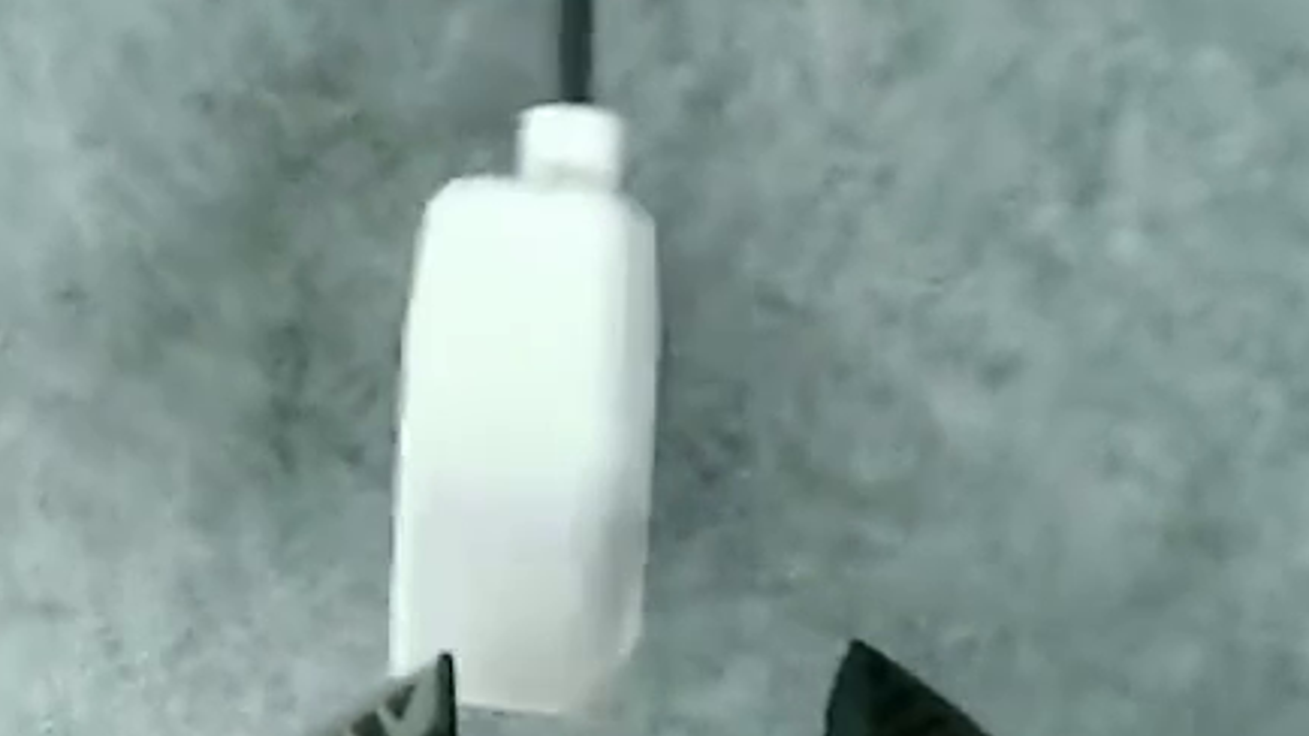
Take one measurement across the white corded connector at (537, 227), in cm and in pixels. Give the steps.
Actual size ~ 2.5 cm
Endpoints: (424, 221), (656, 234)
Size in pixels = sqrt((656 - 424)**2 + (234 - 221)**2) = 232 px
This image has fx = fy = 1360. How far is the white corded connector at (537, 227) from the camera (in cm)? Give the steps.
Depth = focal length * actual size / size in pixels = 1360 * 2.5 / 232 = 14.7 cm
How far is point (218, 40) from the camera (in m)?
0.154
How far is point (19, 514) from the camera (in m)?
0.175
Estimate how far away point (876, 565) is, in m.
0.150
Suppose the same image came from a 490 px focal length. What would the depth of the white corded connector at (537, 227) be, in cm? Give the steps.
Depth = focal length * actual size / size in pixels = 490 * 2.5 / 232 = 5.3 cm
